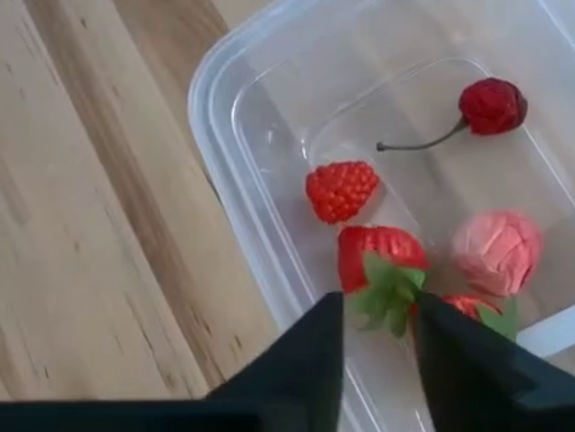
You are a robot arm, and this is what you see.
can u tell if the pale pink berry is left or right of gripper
right
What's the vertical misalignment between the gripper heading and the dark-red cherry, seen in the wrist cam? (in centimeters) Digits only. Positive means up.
+4.5
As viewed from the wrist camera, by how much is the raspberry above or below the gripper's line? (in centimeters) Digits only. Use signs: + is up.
+1.4
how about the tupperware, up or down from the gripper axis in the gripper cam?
up
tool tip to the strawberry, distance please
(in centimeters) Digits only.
2.2
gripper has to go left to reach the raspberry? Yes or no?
yes
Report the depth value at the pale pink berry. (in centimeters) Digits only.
14.4
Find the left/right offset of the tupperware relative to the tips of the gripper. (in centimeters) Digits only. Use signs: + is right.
-3.9
